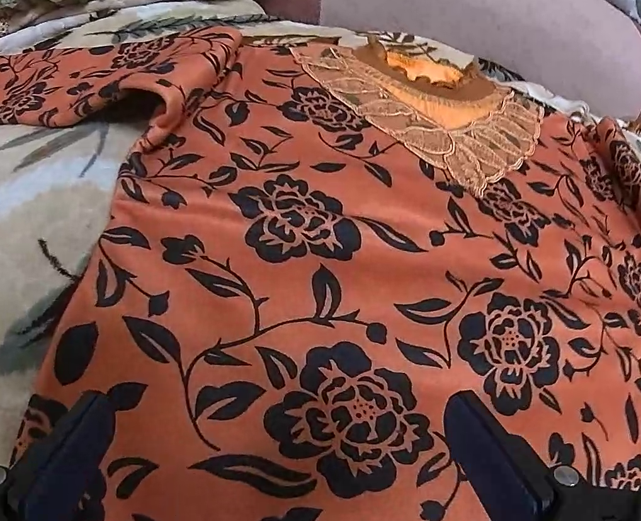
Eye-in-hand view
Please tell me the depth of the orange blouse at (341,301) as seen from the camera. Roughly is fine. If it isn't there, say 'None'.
Approx. 19 centimeters.

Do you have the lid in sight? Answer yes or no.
No.

